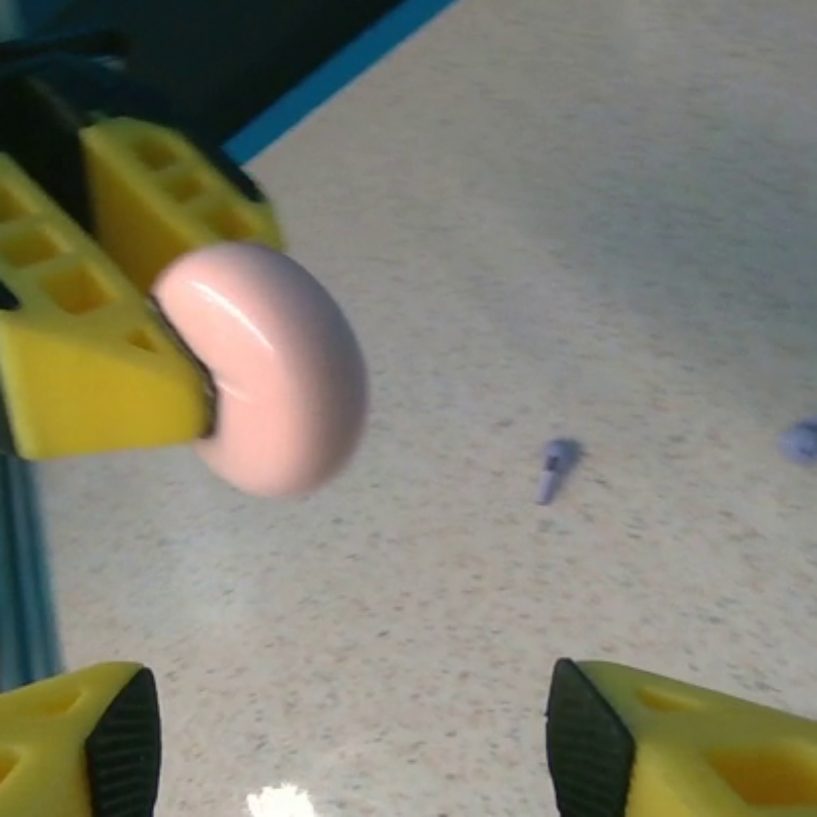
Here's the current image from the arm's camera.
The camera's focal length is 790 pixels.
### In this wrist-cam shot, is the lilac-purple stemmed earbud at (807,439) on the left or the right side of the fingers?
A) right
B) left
A) right

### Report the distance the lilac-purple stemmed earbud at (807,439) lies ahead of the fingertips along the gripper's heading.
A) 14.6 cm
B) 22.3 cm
B) 22.3 cm

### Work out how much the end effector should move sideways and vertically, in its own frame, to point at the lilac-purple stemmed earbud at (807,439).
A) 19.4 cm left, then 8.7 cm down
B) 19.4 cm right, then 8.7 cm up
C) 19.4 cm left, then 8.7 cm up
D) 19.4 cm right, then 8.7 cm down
D) 19.4 cm right, then 8.7 cm down

